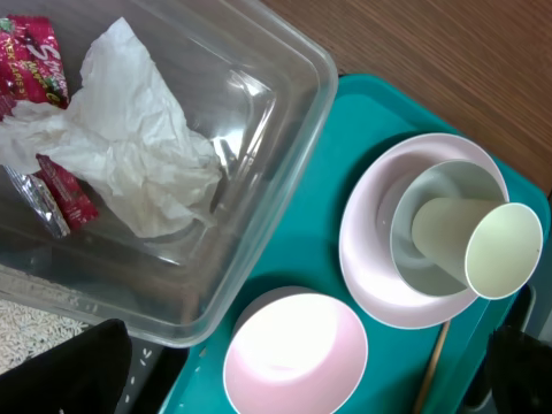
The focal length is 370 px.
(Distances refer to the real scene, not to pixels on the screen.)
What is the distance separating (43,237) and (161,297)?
0.091 m

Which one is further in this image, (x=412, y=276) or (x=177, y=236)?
(x=412, y=276)

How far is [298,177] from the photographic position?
21.4cm

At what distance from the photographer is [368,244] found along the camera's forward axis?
1.108 ft

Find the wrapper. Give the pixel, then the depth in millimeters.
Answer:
(7, 46), 232 millimeters

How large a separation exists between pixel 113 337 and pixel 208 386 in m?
0.275

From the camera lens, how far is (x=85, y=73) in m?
0.240

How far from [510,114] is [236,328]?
338 mm

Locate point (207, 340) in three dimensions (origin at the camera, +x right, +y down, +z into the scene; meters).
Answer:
(-0.058, 0.114, 0.324)

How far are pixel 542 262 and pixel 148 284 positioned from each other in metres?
0.396

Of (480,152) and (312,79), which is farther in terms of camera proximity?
(480,152)

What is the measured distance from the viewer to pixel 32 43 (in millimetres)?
239

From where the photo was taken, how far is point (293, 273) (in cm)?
33.3

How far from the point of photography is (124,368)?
0.098 m

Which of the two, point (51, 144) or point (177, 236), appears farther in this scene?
point (177, 236)

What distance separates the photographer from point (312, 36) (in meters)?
0.302

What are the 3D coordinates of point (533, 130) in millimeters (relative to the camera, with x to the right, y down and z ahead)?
(275, -82, 373)

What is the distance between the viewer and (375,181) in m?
0.326
